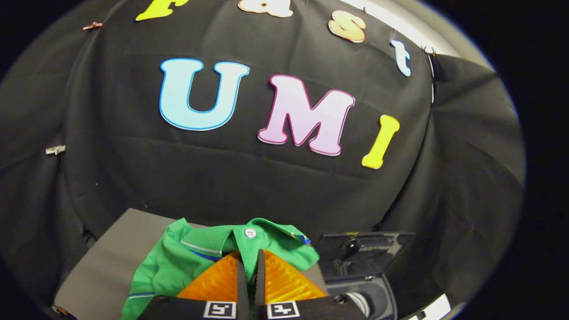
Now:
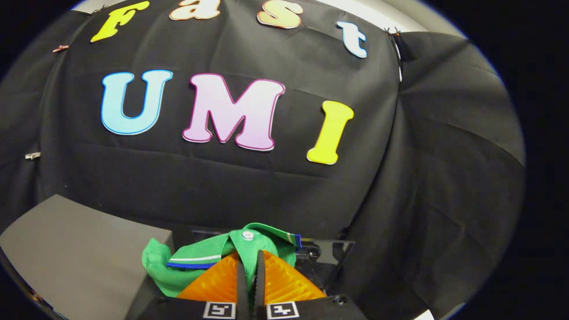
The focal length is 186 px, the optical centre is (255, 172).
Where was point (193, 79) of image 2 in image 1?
[273, 79]
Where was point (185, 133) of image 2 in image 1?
[261, 134]
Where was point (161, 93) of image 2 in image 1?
[237, 89]
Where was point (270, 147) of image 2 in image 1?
[337, 153]
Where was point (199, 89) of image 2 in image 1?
[279, 91]
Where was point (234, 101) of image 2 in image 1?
[311, 107]
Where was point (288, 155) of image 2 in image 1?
[348, 159]
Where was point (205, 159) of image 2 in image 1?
[276, 160]
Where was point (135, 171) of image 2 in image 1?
[196, 170]
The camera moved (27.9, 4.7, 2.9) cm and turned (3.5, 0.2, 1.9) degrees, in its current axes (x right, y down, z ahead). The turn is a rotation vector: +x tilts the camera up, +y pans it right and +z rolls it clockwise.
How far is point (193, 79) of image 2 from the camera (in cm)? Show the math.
Match in image 1: (273, 79)
Lens distortion: too large to triangulate
Estimated depth ≈ 58.3 cm
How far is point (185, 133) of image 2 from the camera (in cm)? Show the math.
Match in image 1: (261, 134)
Lens distortion: too large to triangulate
Estimated depth ≈ 65.8 cm
